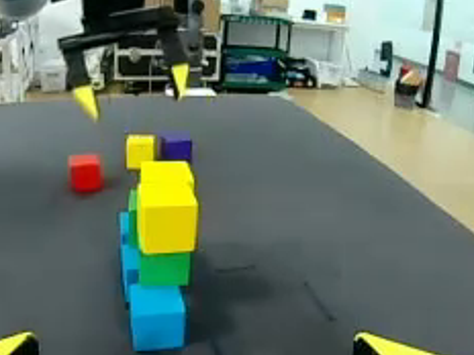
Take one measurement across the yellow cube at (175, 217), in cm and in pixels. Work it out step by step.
True size: about 3.1 cm
Edges: (137, 217), (197, 217)
Size in the image = 197 - 137 = 60 px
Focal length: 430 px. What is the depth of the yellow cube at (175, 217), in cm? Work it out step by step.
Distance from the camera = focal length * true size / size in the image = 430 * 3.1 / 60 = 22.2 cm
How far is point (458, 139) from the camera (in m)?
3.222
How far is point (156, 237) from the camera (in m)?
0.233
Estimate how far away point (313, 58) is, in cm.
469.1
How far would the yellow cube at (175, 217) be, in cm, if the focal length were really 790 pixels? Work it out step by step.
Distance from the camera = focal length * true size / size in the image = 790 * 3.1 / 60 = 40.8 cm
